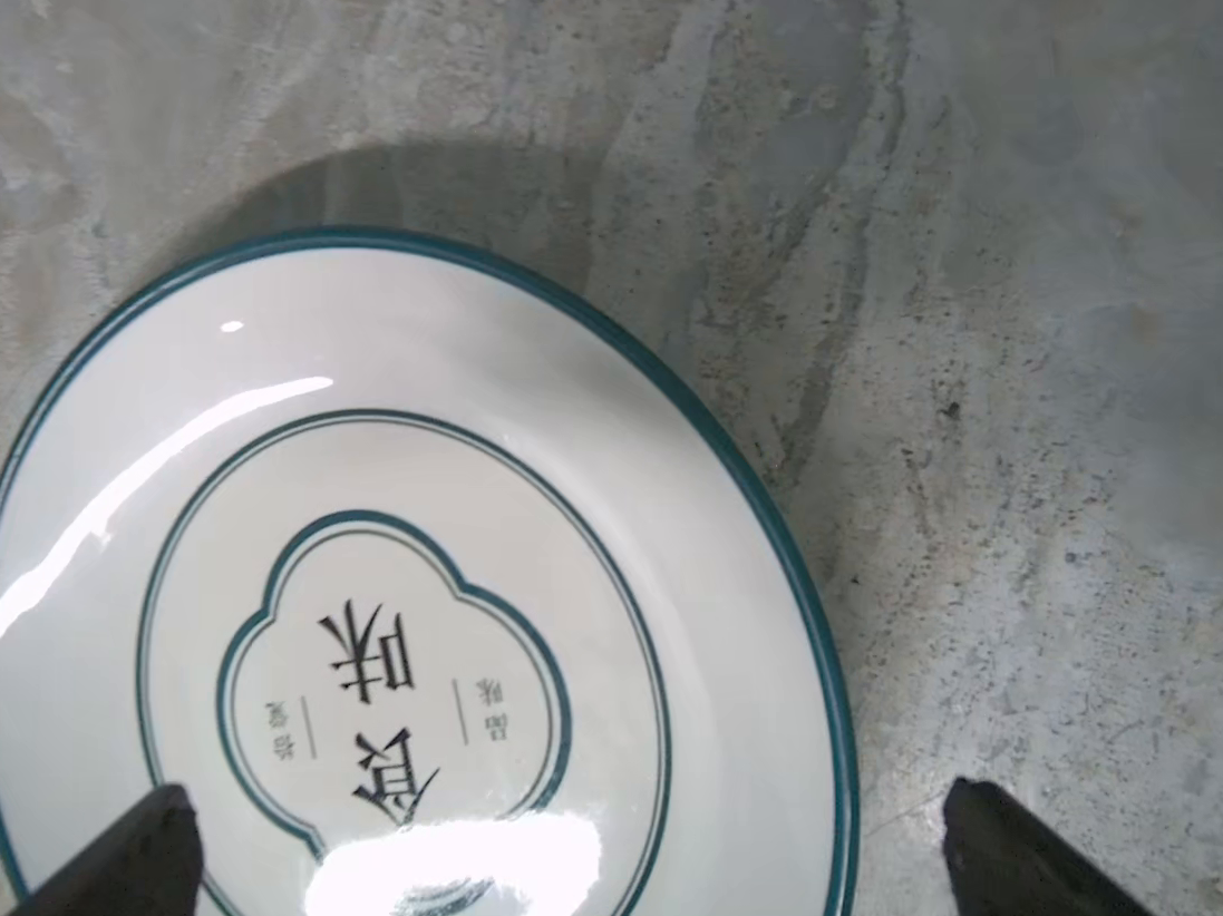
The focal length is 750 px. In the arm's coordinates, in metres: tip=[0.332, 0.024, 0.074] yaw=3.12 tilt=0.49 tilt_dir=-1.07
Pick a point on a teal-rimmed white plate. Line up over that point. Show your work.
Teal-rimmed white plate: at (392, 581)
Going straight down, the gripper lands at: (638, 637)
Offset right in the picture ≈ -0.058 m
Offset up in the picture ≈ 0.006 m
Picture right, in the arm's axes = (cos(yaw), sin(yaw)) = (cos(3.12), sin(3.12)) = (-1.000, 0.022)
Picture up, in the arm's axes = (-sin(yaw), cos(yaw)) = (-0.022, -1.000)
Move = offset right · picture right + offset up · picture up = -0.058 · (-1.000, 0.022) + 0.006 · (-0.022, -1.000) = (0.058, -0.007) m
Goal = tip + move = (0.332, 0.024) + (0.058, -0.007) = (0.390, 0.017) m
Length of the move = √(0.058² + (-0.007)²) = 0.058 m
Lined up already (within 0.02 m)? 0.058 ≥ 0.02, so no
